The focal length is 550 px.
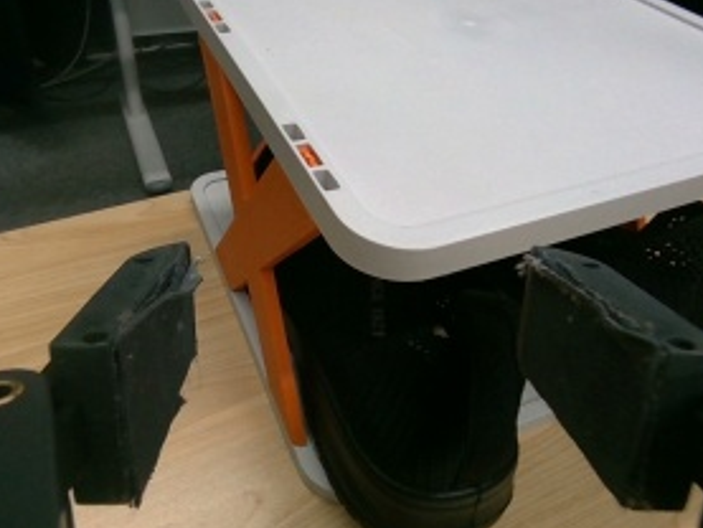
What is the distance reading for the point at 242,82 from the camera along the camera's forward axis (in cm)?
20.1

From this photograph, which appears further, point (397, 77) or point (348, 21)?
point (348, 21)

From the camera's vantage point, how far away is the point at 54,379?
67mm

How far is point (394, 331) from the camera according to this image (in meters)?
0.255

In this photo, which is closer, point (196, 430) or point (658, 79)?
point (658, 79)

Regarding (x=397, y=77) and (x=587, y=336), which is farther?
(x=397, y=77)

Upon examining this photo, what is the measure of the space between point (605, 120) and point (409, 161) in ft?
0.278

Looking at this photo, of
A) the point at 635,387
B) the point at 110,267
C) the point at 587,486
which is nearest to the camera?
the point at 635,387

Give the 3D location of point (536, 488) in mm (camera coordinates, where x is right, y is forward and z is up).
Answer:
(93, 288, -113)

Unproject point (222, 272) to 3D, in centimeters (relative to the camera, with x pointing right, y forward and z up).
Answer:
(-8.6, 35.9, -0.6)

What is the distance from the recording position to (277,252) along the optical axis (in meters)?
0.224

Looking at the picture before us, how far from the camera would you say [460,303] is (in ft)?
0.655

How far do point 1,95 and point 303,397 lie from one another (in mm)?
1500

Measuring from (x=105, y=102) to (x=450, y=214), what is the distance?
1.771 m

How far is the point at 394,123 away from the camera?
7.61 inches

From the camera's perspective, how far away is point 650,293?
0.889 ft

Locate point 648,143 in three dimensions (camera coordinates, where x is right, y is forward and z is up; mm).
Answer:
(104, 202, 43)

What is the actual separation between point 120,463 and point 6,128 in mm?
1798

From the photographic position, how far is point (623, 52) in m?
0.258

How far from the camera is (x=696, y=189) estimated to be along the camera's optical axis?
190 mm

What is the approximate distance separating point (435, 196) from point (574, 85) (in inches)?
4.12

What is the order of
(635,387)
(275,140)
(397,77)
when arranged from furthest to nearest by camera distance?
(397,77), (275,140), (635,387)
